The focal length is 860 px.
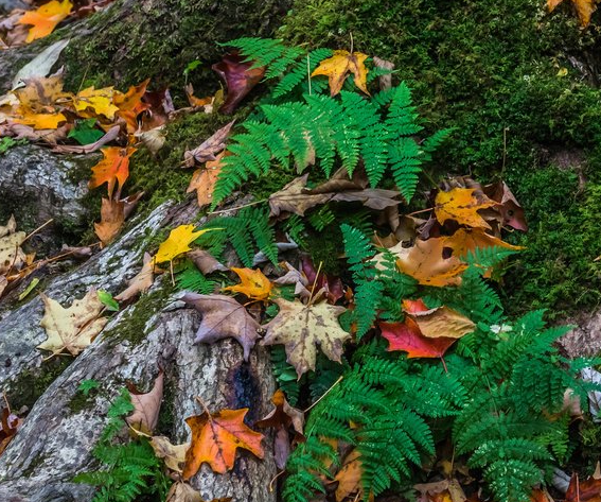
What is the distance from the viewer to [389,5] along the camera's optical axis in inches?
123

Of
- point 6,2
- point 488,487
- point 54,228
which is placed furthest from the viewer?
point 6,2

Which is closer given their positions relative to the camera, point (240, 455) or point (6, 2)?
point (240, 455)

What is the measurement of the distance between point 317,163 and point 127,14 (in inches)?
61.4

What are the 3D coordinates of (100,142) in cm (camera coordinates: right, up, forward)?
(-89, 48, 380)

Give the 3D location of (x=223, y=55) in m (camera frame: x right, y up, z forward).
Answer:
(-0.32, 0.82, 3.58)

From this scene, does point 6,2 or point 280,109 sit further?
point 6,2

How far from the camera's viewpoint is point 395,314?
2677 mm

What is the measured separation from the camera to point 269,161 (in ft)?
9.64

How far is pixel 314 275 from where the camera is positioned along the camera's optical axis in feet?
9.47

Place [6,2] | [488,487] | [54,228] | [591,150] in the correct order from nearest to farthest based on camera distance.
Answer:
[488,487] < [591,150] < [54,228] < [6,2]

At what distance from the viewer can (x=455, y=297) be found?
2.69 m

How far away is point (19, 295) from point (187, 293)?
1.08 m

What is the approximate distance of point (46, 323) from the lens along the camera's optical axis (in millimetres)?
3084

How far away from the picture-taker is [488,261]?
2.66m

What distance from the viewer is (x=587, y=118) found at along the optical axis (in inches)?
116

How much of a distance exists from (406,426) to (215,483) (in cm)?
56

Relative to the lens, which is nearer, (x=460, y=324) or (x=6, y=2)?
(x=460, y=324)

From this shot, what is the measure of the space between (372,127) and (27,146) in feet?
5.83

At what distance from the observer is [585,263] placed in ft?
9.14

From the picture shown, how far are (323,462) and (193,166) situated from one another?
1290mm

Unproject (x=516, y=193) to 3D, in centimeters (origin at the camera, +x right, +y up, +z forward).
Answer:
(74, 20, 294)

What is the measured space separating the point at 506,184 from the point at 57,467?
5.60 feet
